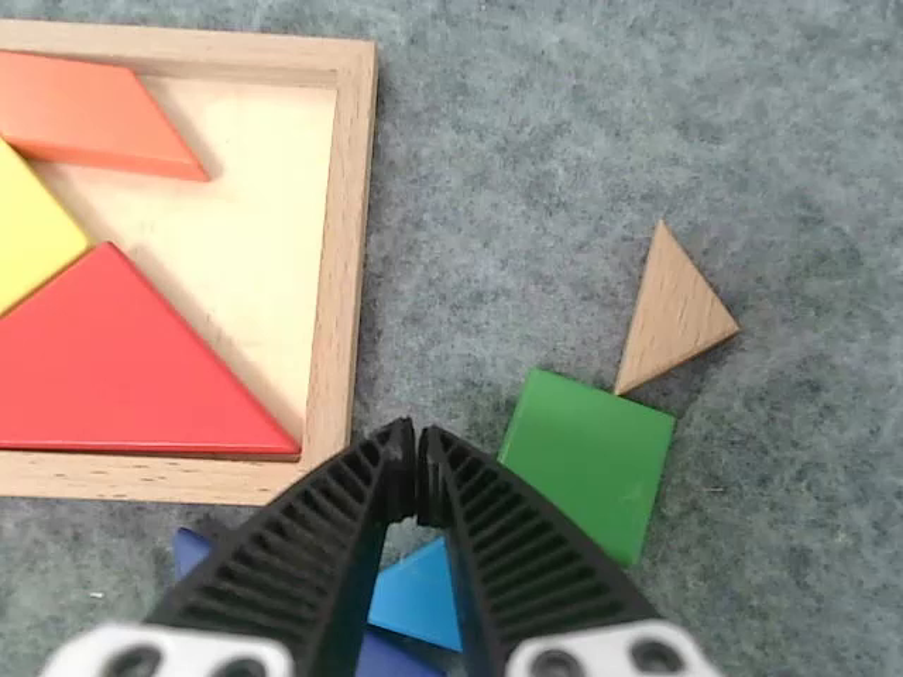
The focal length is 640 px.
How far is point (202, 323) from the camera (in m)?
0.160
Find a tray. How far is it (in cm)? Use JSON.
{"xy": [356, 212], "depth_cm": 16.4}
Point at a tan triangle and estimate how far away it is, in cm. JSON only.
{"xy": [673, 312], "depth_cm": 16.1}
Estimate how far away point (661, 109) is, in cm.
18.2
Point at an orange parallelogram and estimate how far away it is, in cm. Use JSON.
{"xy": [92, 119], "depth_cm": 16.3}
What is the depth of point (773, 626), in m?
0.148
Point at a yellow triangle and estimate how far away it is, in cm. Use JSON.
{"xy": [28, 233], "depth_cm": 15.4}
